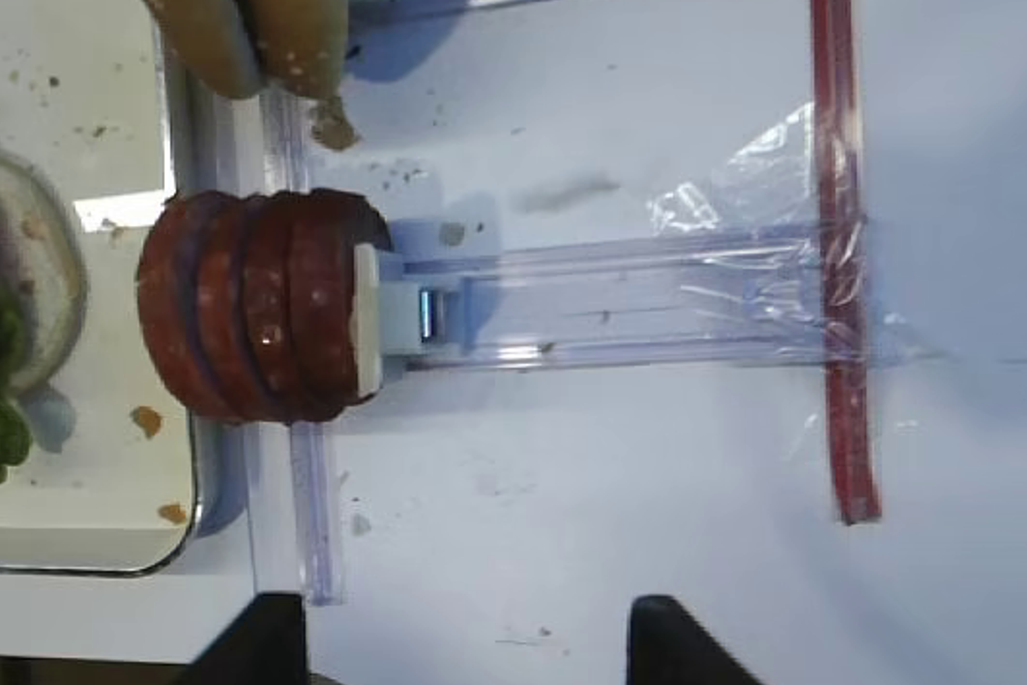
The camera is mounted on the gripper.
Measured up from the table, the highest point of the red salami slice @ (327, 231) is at 6 cm.
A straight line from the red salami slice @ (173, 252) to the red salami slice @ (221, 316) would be 2 cm long.
